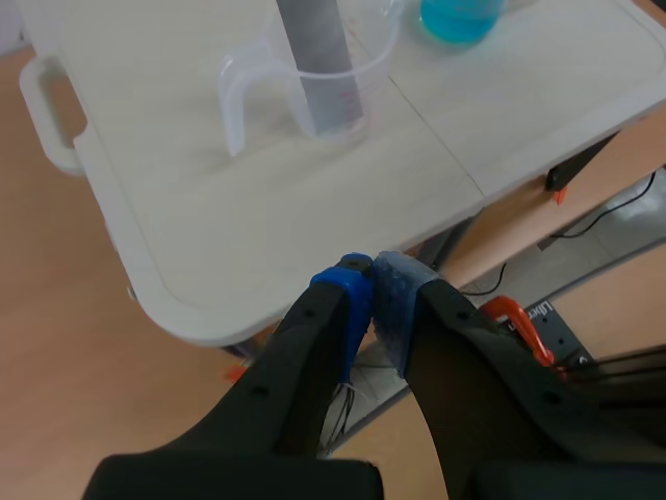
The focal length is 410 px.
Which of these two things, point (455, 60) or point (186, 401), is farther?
point (186, 401)

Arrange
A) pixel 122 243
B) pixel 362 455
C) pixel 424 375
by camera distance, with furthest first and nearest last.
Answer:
pixel 362 455 → pixel 122 243 → pixel 424 375

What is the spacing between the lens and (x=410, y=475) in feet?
1.486

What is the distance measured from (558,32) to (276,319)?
15.10 inches

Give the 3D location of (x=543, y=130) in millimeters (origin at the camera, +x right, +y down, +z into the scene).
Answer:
(182, -112, 356)

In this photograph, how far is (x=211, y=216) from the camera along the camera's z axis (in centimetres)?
31.8

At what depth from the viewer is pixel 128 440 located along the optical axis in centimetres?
46.8

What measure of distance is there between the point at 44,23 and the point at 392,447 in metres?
0.556

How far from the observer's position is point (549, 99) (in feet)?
1.207

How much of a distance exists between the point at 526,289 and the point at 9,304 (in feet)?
4.375

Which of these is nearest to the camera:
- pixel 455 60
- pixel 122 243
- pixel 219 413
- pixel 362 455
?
pixel 219 413

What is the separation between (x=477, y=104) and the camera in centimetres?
36.4

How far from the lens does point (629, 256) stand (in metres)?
0.556

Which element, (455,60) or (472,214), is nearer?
(472,214)

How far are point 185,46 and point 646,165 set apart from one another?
66.8cm

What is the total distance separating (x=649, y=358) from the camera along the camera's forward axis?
0.948 ft

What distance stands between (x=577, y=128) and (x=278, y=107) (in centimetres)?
26.5

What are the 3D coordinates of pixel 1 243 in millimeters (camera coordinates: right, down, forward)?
(-455, -20, 550)

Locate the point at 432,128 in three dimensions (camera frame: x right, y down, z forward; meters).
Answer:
(0.083, -0.112, 0.354)

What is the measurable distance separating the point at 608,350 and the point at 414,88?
0.401 meters

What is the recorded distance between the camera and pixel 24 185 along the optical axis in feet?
1.910

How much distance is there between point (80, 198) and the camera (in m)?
0.577
